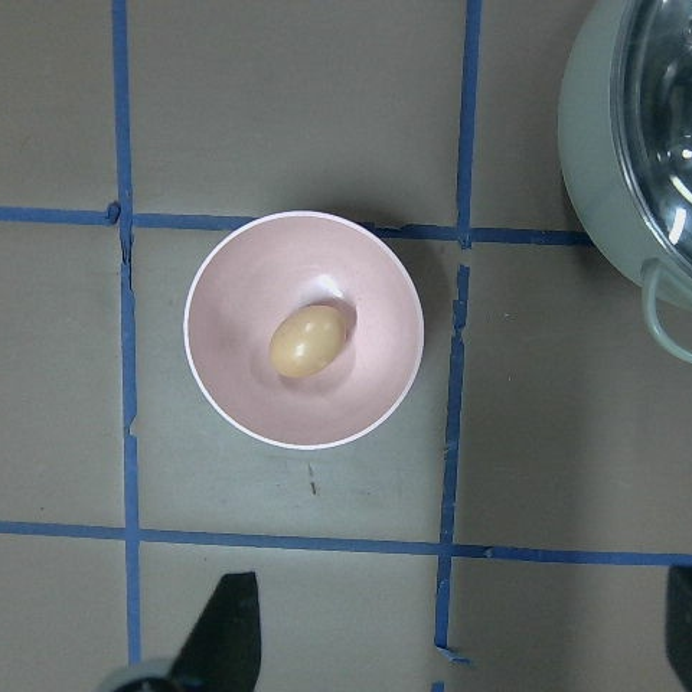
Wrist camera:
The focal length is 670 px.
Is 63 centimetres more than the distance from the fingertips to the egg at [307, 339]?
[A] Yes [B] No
[A]
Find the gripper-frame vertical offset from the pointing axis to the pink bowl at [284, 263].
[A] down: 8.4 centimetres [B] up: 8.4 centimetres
[B]
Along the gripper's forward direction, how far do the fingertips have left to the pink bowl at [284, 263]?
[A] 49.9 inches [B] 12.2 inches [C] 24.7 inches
[B]
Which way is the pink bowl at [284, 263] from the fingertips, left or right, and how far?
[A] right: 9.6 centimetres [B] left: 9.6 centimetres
[B]
